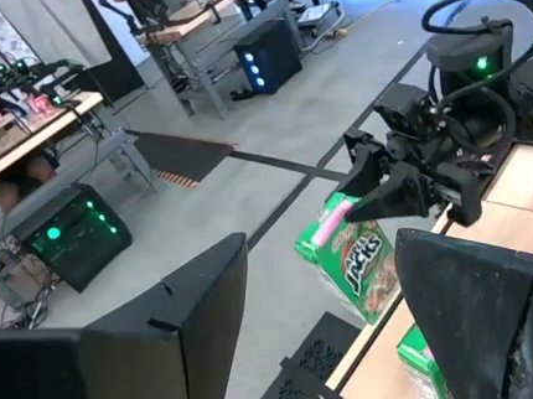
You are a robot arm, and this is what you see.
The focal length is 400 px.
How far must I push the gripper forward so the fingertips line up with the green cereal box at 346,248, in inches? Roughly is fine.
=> That'd be 10 inches.
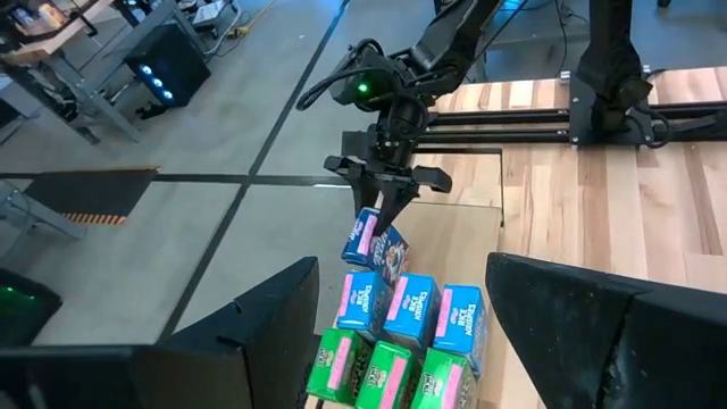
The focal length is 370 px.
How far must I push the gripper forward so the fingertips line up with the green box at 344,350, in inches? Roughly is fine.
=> That'd be 9 inches.
